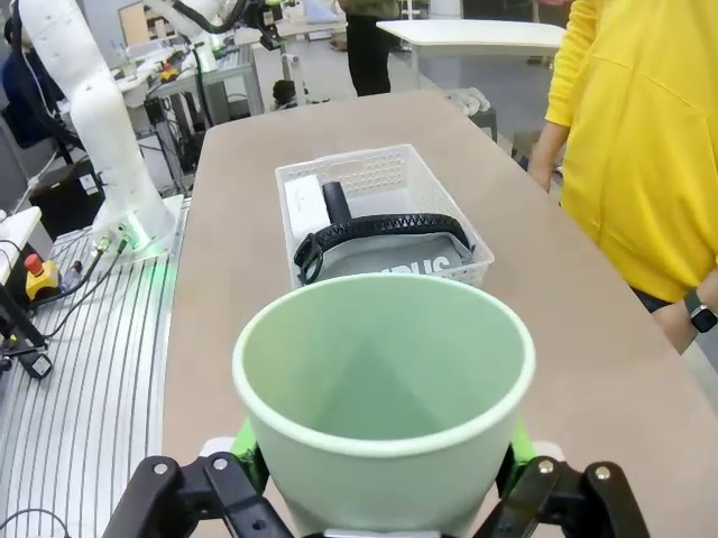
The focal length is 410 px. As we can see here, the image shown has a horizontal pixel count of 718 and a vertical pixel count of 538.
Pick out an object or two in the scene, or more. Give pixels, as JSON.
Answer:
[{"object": "grey pouch", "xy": [397, 258]}]

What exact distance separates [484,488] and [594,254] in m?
0.45

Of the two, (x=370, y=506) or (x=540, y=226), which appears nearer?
(x=370, y=506)

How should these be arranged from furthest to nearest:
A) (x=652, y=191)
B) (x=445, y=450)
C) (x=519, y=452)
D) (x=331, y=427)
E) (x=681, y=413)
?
1. (x=652, y=191)
2. (x=681, y=413)
3. (x=331, y=427)
4. (x=519, y=452)
5. (x=445, y=450)

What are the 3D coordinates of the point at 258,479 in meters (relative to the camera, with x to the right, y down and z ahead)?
(-0.026, 0.054, 0.101)

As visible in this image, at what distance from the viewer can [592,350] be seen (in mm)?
357

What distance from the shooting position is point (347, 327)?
0.409 feet

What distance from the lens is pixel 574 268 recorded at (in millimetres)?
436

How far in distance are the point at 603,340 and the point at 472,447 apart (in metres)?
0.37

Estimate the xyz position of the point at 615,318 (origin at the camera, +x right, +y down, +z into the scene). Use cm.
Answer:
(28.0, 3.9, 37.3)

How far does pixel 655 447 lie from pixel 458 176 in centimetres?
48.8

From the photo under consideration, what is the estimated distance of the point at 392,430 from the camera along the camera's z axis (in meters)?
0.14

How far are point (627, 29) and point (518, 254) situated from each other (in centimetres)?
36.1

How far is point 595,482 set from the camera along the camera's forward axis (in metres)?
0.08

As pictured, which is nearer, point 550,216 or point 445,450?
point 445,450

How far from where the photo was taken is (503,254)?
479 mm

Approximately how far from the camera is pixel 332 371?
12.8 cm

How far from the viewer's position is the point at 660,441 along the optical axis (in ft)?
0.88
